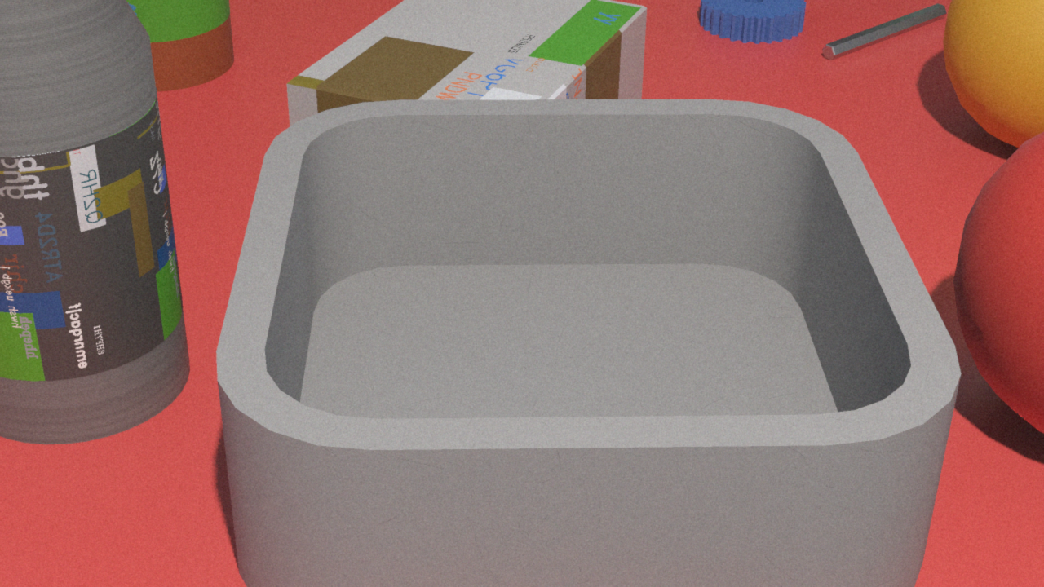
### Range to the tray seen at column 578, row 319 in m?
The tray seen at column 578, row 319 appears at a camera distance of 0.325 m.

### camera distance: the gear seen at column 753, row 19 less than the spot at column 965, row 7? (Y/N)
N

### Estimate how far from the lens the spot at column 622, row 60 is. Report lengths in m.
The z-distance from the camera to the spot at column 622, row 60 is 0.403 m.

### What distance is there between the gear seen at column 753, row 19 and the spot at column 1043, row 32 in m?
The direct distance between the gear seen at column 753, row 19 and the spot at column 1043, row 32 works out to 0.114 m.

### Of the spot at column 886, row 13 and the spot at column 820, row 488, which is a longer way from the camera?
For the spot at column 886, row 13 versus the spot at column 820, row 488, the deeper object is the spot at column 886, row 13.

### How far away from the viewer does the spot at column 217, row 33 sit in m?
Along the camera's viewing axis, the spot at column 217, row 33 is 0.434 m out.

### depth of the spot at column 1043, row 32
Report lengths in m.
Along the camera's viewing axis, the spot at column 1043, row 32 is 0.367 m out.

